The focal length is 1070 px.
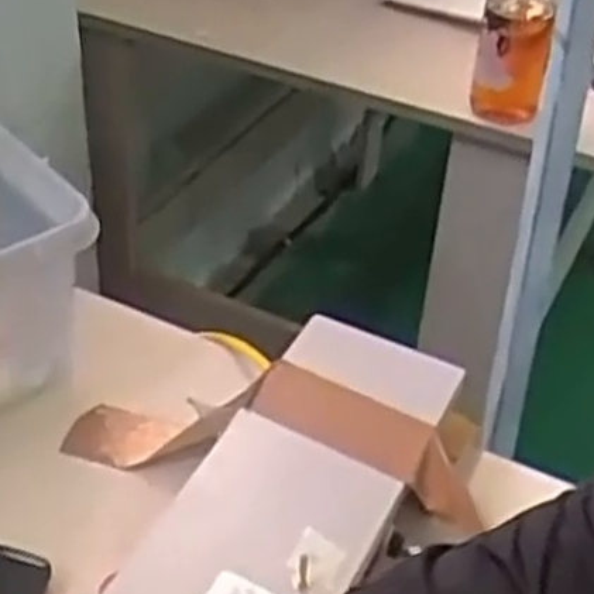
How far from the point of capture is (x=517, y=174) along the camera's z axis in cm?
119.1

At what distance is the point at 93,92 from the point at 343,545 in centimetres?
99.1

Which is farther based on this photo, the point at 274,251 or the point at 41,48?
the point at 274,251

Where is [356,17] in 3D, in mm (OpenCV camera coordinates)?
(76, -360, 1355)

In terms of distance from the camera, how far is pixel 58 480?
715 mm

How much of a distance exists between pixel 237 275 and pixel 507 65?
1482 mm

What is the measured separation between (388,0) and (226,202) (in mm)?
688

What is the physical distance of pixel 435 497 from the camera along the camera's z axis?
644 millimetres

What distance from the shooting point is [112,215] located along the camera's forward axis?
5.508ft

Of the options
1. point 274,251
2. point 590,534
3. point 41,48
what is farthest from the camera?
point 274,251

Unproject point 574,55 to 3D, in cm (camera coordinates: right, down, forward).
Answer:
(20.1, -17.4, 76.2)

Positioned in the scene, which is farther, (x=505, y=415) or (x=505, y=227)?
(x=505, y=227)

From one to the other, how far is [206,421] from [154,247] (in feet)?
3.642

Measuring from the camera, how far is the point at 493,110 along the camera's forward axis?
1.148 metres

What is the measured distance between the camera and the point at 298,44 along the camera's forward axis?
1.302 m

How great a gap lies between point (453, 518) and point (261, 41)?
31.67 inches

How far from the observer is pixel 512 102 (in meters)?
1.146

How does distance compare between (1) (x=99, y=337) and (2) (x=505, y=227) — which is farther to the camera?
(2) (x=505, y=227)

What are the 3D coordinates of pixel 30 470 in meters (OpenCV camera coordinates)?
(-0.175, 0.113, 0.719)

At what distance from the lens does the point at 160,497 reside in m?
0.712

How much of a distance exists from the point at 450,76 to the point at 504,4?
18.1 centimetres

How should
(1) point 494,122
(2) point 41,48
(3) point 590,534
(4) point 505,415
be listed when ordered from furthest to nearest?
(2) point 41,48 → (1) point 494,122 → (4) point 505,415 → (3) point 590,534

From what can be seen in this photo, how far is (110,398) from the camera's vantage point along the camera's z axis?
2.564ft
